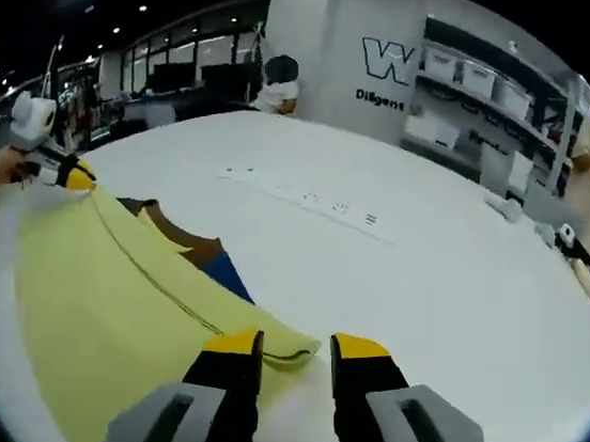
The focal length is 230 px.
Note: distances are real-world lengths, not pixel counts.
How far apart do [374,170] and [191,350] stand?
0.454m

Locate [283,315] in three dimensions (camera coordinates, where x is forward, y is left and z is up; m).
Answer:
(0.154, 0.008, -0.069)

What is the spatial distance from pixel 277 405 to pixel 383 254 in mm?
180

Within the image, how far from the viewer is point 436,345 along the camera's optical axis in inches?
5.44

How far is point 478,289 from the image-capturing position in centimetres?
19.4

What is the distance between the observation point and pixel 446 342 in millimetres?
140

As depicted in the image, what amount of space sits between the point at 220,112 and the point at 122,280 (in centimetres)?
214.2

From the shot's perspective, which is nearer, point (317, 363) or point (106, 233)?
point (317, 363)

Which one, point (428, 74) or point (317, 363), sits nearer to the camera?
point (317, 363)

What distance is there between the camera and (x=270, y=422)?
8.9cm

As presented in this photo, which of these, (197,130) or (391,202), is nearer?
(391,202)

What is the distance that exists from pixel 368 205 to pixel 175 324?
11.03 inches

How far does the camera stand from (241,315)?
0.143 meters

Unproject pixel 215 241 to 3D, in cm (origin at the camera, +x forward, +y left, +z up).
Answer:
(20.2, 7.4, -1.9)

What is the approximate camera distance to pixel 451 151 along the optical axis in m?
1.418

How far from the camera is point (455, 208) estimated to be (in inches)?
14.77

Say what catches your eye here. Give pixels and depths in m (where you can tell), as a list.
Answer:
- white power strip [301,192]: 0.314 m
- shelves [499,95]
- garment [98,304]

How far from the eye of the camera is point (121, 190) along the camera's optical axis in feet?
0.868
